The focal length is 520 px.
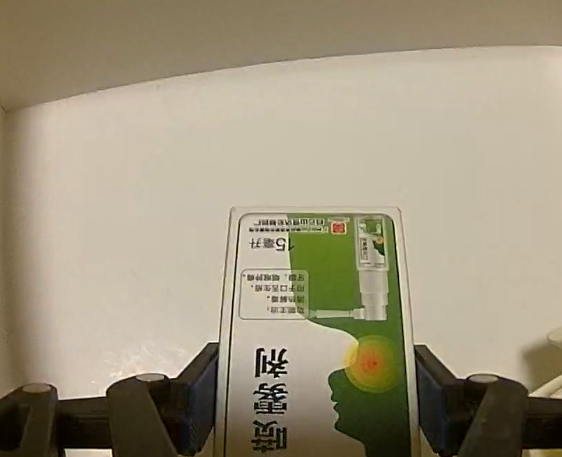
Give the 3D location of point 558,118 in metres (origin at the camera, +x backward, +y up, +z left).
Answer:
(-0.261, 0.063, -0.157)

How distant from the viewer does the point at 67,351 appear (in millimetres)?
193

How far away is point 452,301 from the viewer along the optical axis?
0.215 meters

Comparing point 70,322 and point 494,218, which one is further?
point 494,218

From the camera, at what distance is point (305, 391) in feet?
0.422

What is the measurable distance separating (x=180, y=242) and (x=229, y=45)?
0.094 metres

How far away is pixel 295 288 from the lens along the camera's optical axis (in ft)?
0.474

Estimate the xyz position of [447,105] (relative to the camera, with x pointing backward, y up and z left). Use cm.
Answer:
(-25.4, 6.4, -8.5)

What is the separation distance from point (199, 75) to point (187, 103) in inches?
0.70

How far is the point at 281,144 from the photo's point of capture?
0.775ft

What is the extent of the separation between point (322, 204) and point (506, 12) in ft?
0.487

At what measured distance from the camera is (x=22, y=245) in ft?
0.680

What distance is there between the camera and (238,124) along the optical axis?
23.8 centimetres

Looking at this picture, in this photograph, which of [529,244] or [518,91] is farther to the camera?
[518,91]

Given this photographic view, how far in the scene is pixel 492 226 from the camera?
23.1 cm

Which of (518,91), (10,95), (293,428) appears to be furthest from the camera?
(518,91)

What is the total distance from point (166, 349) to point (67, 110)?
12.4 cm

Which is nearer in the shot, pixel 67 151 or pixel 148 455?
pixel 148 455

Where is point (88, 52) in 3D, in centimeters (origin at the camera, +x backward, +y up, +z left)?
(-21.0, 7.7, 8.6)

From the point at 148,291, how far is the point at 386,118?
0.138 meters

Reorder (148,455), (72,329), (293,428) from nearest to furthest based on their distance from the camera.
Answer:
1. (148,455)
2. (293,428)
3. (72,329)

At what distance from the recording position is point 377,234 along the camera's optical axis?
15.3 centimetres

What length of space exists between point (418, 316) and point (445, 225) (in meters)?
0.046
